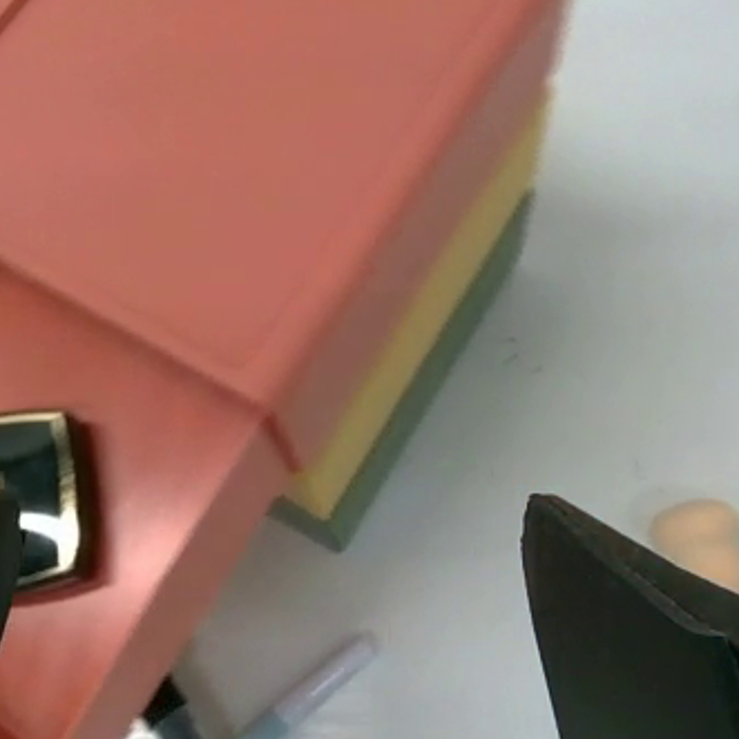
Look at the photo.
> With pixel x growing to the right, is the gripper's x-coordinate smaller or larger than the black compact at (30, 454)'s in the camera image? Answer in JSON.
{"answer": "larger"}
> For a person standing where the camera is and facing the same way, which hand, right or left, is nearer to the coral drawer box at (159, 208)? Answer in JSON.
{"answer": "left"}
